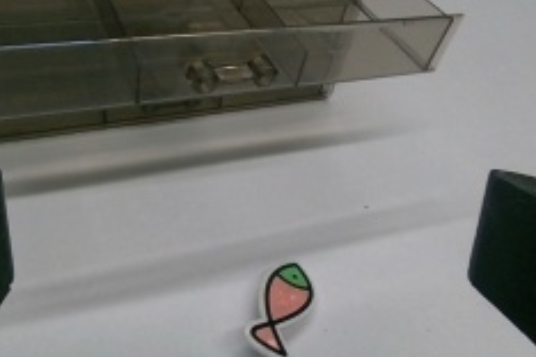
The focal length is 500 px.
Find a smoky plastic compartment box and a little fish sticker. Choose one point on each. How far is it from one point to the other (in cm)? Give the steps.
Smoky plastic compartment box: pixel (106, 19), depth ≈ 23.6 cm
Little fish sticker: pixel (287, 289), depth ≈ 21.8 cm
Gap in the image plane ≈ 15.0 cm
Depth gap = 23.6 − 21.8 = 1.8 cm
Total distance = √(gap in the image plane² + depth gap²) = √(15.0² + 1.8²) = 15.1 cm
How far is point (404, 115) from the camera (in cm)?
33.1
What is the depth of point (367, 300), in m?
0.224
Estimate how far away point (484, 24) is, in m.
0.452
